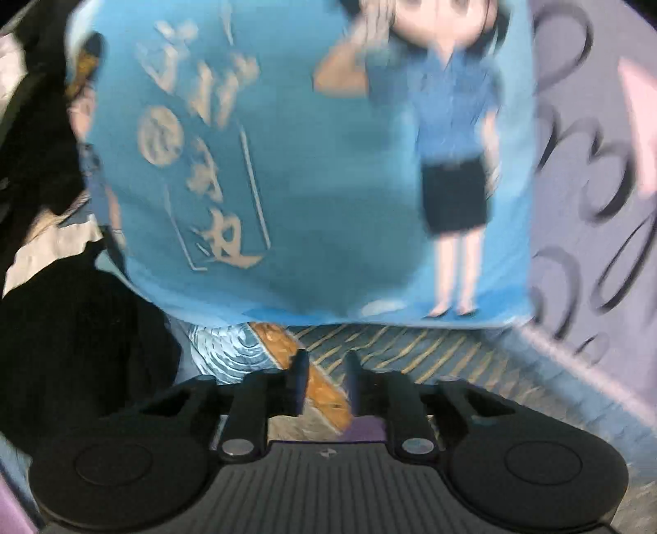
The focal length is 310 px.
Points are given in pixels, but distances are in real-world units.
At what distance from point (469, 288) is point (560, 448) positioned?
0.108 m

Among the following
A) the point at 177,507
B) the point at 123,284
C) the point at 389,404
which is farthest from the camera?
the point at 123,284

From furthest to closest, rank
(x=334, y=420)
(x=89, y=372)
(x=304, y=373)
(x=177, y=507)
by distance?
1. (x=89, y=372)
2. (x=334, y=420)
3. (x=304, y=373)
4. (x=177, y=507)

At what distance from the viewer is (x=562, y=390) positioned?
6.62 inches

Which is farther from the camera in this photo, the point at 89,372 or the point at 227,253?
the point at 89,372

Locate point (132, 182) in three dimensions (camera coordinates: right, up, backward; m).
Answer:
(-0.096, 0.051, -0.119)

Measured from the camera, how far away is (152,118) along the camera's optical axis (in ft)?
0.338

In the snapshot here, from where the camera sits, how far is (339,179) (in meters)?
0.113

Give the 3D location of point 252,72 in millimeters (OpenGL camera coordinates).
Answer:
(-30, 81, -92)

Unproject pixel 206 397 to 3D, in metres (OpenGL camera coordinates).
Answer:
(-0.033, -0.030, -0.073)

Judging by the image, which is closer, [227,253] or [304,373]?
[304,373]

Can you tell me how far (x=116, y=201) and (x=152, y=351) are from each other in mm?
128

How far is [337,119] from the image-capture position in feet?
0.334

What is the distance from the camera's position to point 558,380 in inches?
6.75

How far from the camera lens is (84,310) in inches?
8.41

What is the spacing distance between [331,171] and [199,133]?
57 mm

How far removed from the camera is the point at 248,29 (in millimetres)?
83

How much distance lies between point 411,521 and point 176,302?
159mm

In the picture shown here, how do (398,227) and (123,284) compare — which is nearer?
(398,227)

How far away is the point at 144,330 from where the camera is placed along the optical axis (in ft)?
0.709

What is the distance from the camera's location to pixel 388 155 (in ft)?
0.356

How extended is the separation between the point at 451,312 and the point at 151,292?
168mm

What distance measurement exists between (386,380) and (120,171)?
15.1 cm
